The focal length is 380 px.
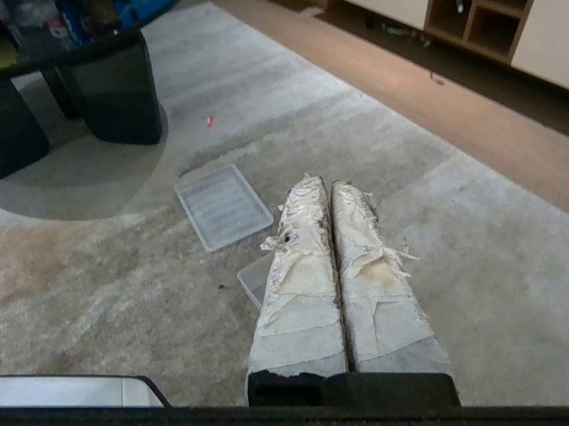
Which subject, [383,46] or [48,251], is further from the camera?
[383,46]

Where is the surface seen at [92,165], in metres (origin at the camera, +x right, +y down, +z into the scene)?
(-0.591, -0.146, 1.183)

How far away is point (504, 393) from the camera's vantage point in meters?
0.66

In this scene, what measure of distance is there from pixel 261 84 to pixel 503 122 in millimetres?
858

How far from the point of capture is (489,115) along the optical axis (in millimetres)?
1249

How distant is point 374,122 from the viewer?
1250 mm

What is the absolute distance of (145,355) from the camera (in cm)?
75.7

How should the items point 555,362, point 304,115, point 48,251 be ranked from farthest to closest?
point 304,115 → point 48,251 → point 555,362

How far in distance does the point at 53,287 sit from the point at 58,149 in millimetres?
567

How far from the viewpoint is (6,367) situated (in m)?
0.76

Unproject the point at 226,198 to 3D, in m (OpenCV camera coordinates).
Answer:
(-0.160, -0.039, 1.040)

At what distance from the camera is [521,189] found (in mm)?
1000

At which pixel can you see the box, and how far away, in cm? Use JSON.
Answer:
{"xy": [253, 278], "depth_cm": 85.8}

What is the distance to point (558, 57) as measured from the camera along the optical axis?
111.3cm

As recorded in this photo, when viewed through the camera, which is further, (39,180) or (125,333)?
(39,180)

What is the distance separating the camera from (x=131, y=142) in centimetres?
123.8

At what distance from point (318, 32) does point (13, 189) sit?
1.39 m

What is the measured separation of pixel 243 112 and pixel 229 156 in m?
0.24
